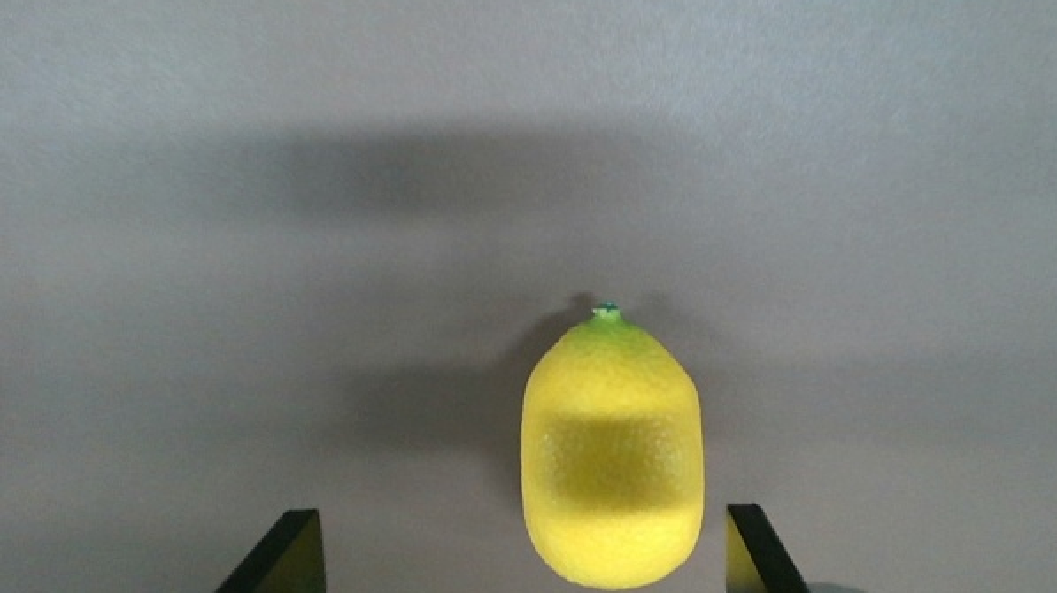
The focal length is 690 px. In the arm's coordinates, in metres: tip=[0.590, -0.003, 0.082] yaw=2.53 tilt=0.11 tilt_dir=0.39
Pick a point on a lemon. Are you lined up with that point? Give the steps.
Lemon: at (611, 445)
Spot straight below the gripper: (539, 447)
Error right in the picture ~ 0.021 m
Error up in the picture ~ 0.004 m
Picture right, in the arm's axes = (cos(yaw), sin(yaw)) = (cos(2.53), sin(2.53)) = (-0.819, 0.574)
Picture up, in the arm's axes = (-sin(yaw), cos(yaw)) = (-0.574, -0.819)
Move = error right * picture right + error up * picture up = 0.021 * (-0.819, 0.574) + 0.004 * (-0.574, -0.819) = (-0.019, 0.009) m
Target = tip + move = (0.590, -0.003) + (-0.019, 0.009) = (0.571, 0.006) m
Distance to move = sqrt((-0.019)**2 + 0.009**2) = 0.021 m
Lined up (within 0.02 m)? 0.021 >= 0.02, so no
